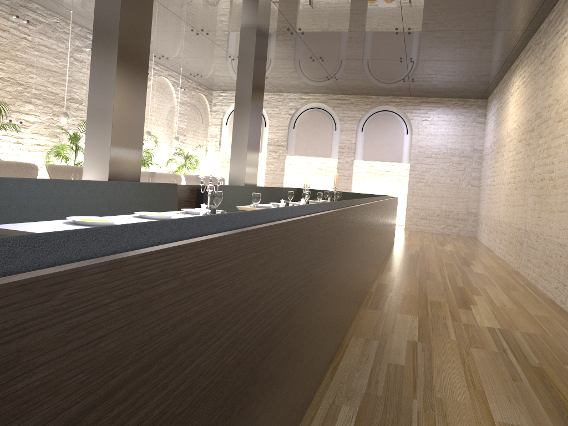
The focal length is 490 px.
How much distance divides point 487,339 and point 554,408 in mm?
1224

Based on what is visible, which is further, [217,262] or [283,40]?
[283,40]

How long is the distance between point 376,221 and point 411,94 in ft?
30.2

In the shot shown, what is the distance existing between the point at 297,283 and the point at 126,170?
3.84 metres

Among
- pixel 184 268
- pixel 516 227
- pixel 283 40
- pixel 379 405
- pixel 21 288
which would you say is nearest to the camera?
pixel 21 288

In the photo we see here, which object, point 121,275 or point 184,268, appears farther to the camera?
point 184,268

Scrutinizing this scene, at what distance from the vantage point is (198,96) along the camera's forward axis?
14.8m

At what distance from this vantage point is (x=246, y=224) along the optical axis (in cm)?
171

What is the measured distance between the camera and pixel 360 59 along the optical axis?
1051 cm

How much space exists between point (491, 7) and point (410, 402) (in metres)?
6.29

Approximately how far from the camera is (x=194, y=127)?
14.7 meters

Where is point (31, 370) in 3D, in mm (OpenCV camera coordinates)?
(-316, 223, 615)

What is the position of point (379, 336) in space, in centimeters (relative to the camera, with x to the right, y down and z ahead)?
(73, 110, 376)

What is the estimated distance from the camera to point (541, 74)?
24.1ft

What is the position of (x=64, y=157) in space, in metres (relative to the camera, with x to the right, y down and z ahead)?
(-3.84, -0.61, 8.58)

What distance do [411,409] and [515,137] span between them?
7666mm

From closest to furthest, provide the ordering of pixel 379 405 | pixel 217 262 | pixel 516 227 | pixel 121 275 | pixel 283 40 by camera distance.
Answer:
pixel 121 275, pixel 217 262, pixel 379 405, pixel 516 227, pixel 283 40

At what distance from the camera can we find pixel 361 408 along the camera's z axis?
98.7 inches

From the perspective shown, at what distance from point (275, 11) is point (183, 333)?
25.2ft

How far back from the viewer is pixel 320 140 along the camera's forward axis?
15071 millimetres

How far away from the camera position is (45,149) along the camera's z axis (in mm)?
8991

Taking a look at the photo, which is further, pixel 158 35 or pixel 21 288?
pixel 158 35

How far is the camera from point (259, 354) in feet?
5.12
